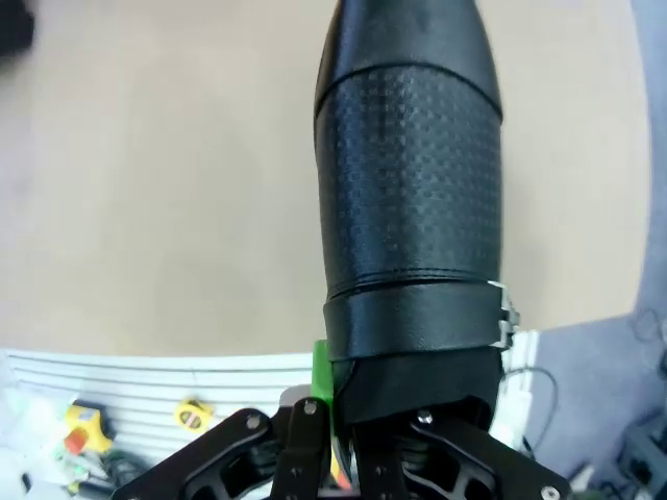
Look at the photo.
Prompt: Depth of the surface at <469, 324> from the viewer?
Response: The camera is 10.2 centimetres from the surface at <469, 324>.

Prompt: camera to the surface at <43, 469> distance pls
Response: It's 48.2 centimetres away.

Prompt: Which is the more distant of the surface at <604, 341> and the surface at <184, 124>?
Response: That's the surface at <604, 341>.

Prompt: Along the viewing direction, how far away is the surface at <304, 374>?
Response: Looks like 53.9 centimetres.

